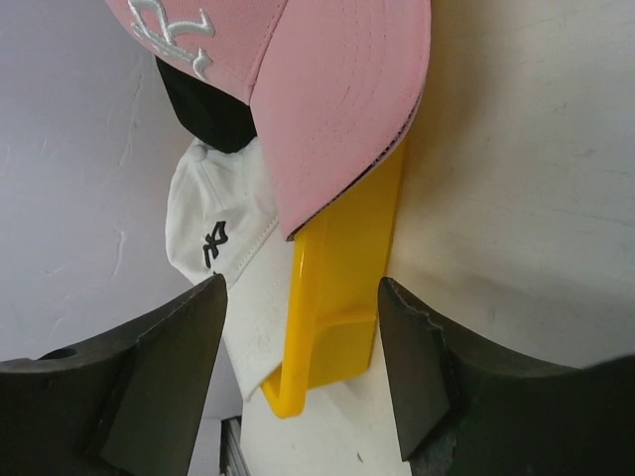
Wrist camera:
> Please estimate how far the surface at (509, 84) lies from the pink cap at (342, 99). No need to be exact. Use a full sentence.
The distance of the surface at (509, 84) from the pink cap at (342, 99) is about 7 centimeters.
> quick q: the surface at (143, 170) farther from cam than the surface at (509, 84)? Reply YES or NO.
YES.
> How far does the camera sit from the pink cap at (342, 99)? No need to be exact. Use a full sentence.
Seen from the camera, the pink cap at (342, 99) lies at a depth of 14 centimeters.
